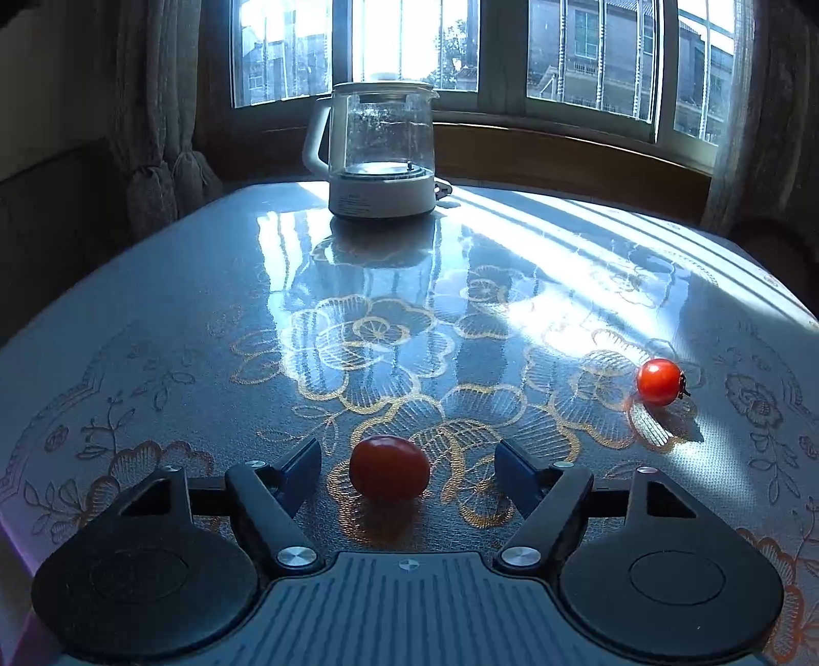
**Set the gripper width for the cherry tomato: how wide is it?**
0.030 m

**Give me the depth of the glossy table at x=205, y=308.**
0.266 m

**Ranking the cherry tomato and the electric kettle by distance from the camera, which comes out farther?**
The electric kettle

